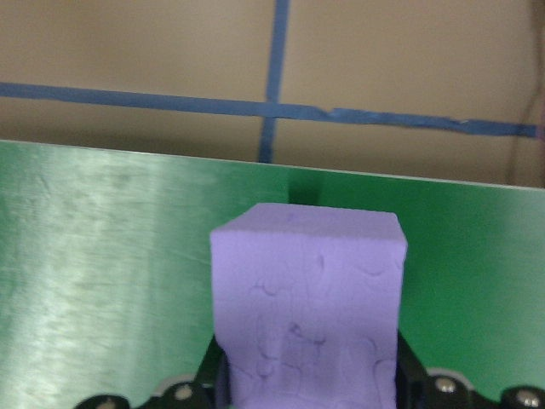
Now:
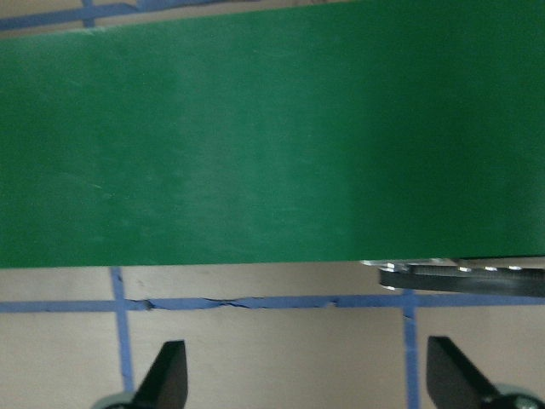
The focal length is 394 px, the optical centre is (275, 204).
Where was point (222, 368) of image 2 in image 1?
out of view
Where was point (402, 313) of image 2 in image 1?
out of view
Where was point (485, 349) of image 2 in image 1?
out of view
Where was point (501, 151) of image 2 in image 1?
out of view
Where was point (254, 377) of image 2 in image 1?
out of view
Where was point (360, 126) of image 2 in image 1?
out of view
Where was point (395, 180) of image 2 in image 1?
out of view
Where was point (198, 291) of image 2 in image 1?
out of view
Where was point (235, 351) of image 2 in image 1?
out of view
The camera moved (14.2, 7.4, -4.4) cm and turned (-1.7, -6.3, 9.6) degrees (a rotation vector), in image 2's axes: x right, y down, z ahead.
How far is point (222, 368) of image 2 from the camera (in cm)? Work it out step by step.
Match in image 1: out of view, so can't triangulate
Depth ≈ 33.8 cm
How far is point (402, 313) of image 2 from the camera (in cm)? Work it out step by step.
Match in image 1: out of view, so can't triangulate
Depth ≈ 31.4 cm
